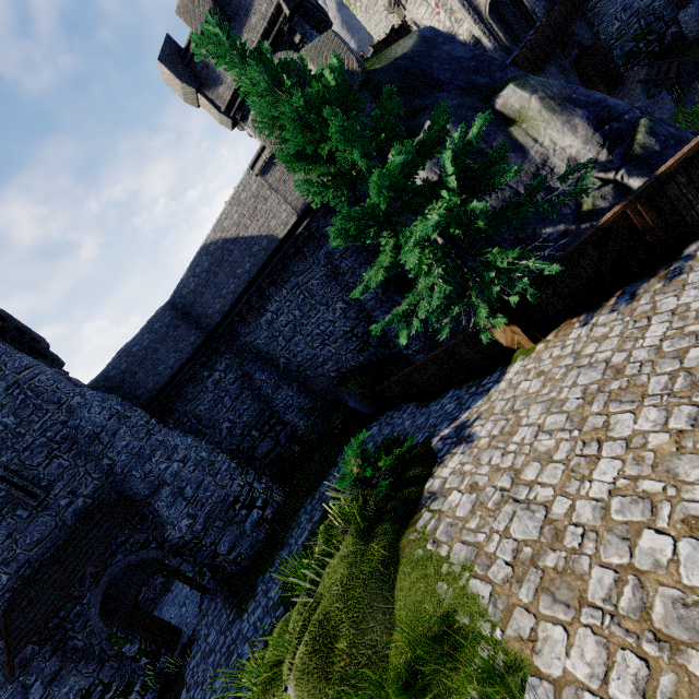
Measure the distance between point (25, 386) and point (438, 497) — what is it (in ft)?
55.0

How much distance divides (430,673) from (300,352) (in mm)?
15365

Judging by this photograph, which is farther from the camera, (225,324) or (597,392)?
(225,324)

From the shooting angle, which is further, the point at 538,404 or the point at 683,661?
the point at 538,404

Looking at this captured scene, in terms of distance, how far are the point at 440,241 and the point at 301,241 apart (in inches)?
303

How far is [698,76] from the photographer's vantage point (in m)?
19.2

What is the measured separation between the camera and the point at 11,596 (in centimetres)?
1284

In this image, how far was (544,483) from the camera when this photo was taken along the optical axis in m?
4.75

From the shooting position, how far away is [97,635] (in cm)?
1366

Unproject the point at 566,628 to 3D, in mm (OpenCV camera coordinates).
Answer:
(2084, 2682, 3359)

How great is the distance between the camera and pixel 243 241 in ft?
49.4

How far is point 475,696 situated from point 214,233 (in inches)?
632

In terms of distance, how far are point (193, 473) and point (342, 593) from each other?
12.2 m

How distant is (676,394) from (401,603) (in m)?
4.54

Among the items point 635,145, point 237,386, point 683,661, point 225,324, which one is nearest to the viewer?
point 683,661

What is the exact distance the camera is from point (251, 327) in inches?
715

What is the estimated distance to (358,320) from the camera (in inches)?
653

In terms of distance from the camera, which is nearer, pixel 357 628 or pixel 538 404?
pixel 357 628

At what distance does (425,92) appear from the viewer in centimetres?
1287

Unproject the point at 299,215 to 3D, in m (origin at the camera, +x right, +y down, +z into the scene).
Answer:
(-1.97, -5.31, 13.88)

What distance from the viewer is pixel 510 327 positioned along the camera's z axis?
8016 mm

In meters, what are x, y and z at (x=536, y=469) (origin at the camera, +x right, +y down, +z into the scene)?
(2.70, 1.72, 5.04)

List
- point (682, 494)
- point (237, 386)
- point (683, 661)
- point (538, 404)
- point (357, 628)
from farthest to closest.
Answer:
point (237, 386) → point (538, 404) → point (357, 628) → point (682, 494) → point (683, 661)
